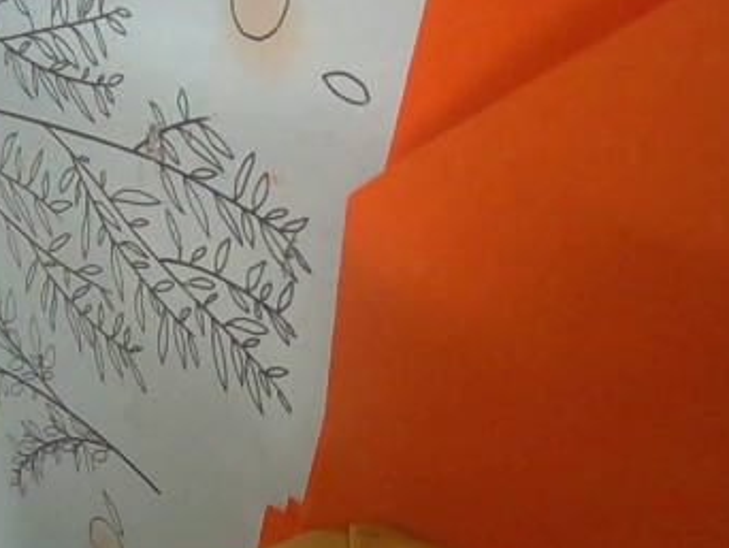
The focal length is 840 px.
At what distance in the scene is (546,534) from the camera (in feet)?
0.248

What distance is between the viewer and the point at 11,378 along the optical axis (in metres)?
0.140

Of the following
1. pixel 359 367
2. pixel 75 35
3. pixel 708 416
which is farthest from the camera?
pixel 75 35

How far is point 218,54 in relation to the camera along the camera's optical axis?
0.306 feet

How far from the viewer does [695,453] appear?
0.065m

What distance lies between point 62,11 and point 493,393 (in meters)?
0.077

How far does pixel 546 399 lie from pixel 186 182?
0.170 ft

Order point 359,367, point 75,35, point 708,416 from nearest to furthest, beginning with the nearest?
1. point 708,416
2. point 359,367
3. point 75,35

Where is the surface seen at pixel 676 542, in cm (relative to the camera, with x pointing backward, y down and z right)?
(-6.8, 2.2, 2.5)

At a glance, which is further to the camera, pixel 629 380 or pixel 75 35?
pixel 75 35

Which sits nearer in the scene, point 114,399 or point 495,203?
point 495,203

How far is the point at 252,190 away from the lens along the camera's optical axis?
0.095 m

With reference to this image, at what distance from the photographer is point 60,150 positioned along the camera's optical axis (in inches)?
4.60

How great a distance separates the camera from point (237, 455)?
10.6cm

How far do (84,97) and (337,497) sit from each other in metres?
0.062

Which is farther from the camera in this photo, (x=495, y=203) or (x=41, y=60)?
(x=41, y=60)

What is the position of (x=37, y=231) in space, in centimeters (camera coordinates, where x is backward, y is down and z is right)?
(-12.5, -0.6, -4.9)

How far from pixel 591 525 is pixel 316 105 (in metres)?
0.048

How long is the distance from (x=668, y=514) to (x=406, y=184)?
35mm

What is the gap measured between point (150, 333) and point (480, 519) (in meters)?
0.053

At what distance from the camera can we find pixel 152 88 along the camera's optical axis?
4.01 inches

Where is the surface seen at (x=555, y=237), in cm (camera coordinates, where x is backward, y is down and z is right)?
(-6.8, -0.3, 1.5)

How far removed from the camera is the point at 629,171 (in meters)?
0.063
